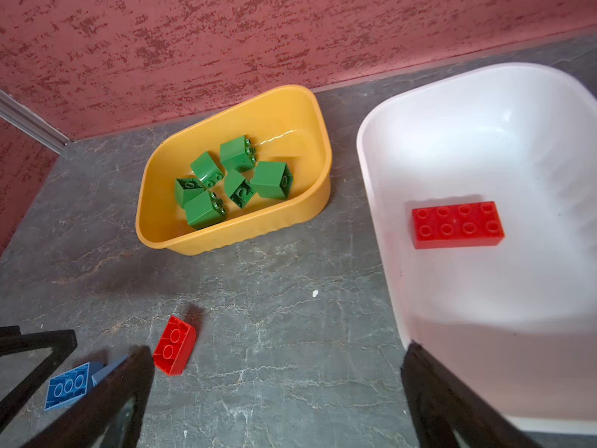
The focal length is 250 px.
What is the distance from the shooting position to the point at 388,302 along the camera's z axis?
24.7 centimetres

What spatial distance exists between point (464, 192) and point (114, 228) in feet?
1.605

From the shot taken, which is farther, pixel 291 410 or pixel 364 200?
pixel 364 200

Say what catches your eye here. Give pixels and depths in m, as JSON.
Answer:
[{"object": "white container", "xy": [368, 172], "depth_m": 0.229}]

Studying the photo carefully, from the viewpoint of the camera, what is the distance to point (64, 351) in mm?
180

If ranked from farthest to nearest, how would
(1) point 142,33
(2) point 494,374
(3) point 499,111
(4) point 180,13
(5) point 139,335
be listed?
(1) point 142,33 → (4) point 180,13 → (5) point 139,335 → (3) point 499,111 → (2) point 494,374

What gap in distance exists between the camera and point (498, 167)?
0.264m

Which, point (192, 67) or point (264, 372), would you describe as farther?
point (192, 67)

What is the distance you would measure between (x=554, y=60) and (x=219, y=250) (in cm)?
42.5

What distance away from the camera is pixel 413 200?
272mm

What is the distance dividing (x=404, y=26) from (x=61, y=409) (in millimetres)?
622

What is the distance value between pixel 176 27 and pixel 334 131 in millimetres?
269

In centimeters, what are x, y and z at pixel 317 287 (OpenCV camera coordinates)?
(1.8, 6.1, 27.1)

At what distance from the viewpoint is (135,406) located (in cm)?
8.1

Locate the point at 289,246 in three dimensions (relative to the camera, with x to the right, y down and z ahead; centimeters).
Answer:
(-1.2, 2.4, 29.8)

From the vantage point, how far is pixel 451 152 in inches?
11.08

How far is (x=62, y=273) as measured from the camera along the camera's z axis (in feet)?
1.286

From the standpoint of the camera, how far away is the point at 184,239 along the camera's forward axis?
26.2 cm
